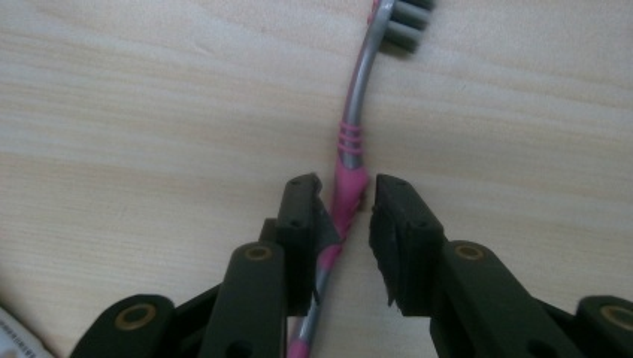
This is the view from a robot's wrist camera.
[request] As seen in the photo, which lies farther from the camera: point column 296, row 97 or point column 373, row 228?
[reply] Point column 296, row 97 is the farther one.
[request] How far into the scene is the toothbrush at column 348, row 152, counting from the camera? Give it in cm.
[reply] Maybe 11.2 centimeters.
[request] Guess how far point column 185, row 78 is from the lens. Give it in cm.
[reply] Depth: 11.8 centimeters.
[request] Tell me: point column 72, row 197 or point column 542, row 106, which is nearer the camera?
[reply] Point column 542, row 106 is closer to the camera.
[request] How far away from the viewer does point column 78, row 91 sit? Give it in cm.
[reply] 12.4 centimeters, roughly.
